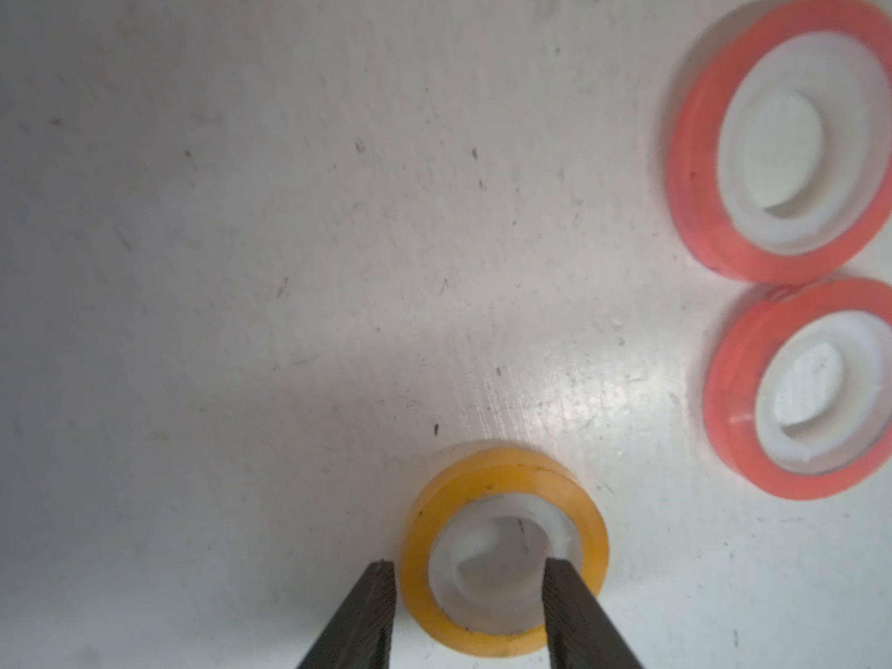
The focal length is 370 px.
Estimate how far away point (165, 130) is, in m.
0.077
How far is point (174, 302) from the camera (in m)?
0.085
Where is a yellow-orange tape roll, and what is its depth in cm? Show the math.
Pixel: (503, 486)
Opposite edges: (422, 627), (573, 478)
Size in pixels = sqrt((573 - 422)^2 + (627 - 478)^2) = 212 px
True size: about 5.4 cm
Distance from the camera = focal length * true size / size in pixels = 370 * 5.4 / 212 = 9.4 cm
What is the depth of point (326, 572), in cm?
10.2
